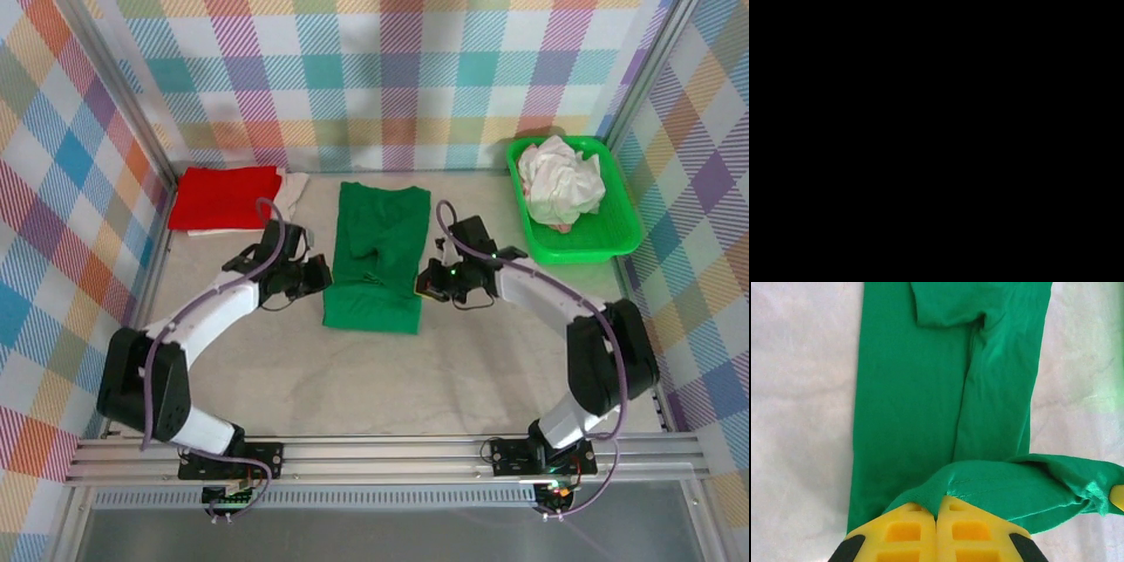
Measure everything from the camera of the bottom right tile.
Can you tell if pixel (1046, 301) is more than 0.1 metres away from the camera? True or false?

True

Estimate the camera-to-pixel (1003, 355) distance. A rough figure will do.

0.26 metres

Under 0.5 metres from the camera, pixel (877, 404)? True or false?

True

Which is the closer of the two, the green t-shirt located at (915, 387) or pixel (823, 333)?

Pixel (823, 333)

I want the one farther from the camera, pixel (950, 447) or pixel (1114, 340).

Pixel (1114, 340)

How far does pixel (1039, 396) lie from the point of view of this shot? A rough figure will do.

0.31 metres

